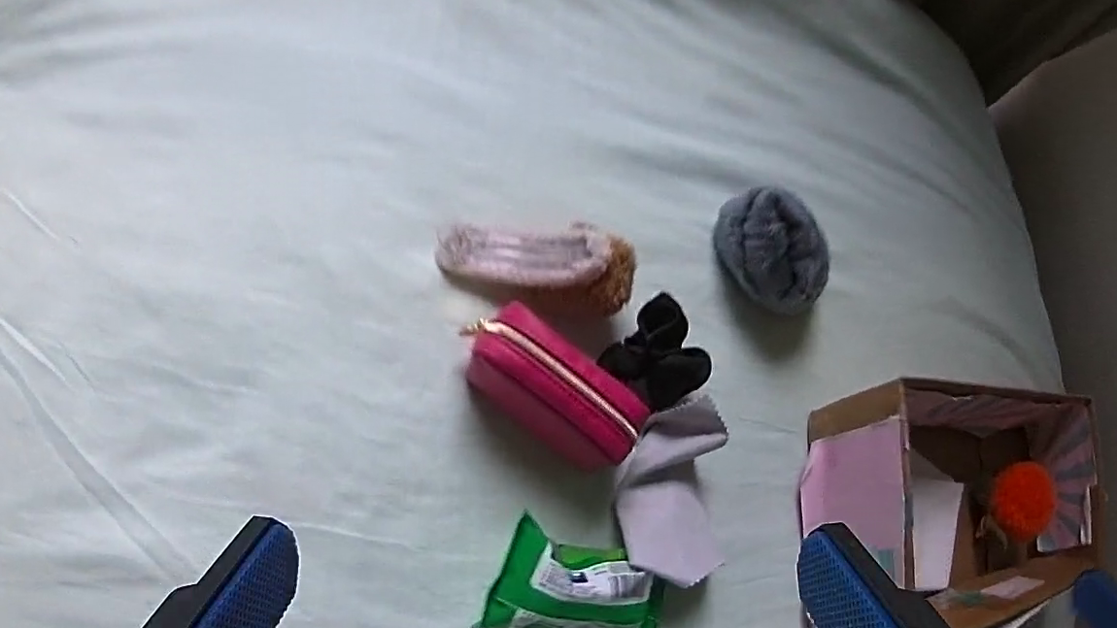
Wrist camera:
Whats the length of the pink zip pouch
Looks like 0.102m.
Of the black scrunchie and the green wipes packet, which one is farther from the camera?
The black scrunchie is farther.
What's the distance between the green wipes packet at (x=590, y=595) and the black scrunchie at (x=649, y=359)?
Straight line: 0.142m.
